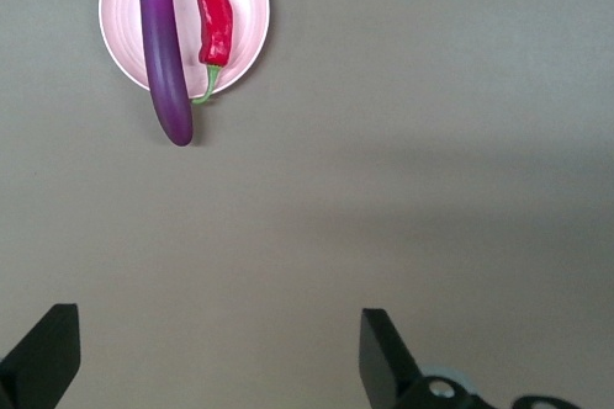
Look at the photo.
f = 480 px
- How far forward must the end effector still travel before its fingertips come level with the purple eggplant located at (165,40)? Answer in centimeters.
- ~37.5 cm
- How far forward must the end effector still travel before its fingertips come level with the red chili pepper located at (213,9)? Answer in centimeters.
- ~39.4 cm
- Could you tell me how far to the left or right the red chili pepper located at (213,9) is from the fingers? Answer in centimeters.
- left: 3.2 cm
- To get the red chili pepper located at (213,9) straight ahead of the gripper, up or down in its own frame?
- up
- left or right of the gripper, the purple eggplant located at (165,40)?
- left
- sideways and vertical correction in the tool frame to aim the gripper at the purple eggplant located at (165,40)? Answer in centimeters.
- left: 8.3 cm, up: 15.7 cm
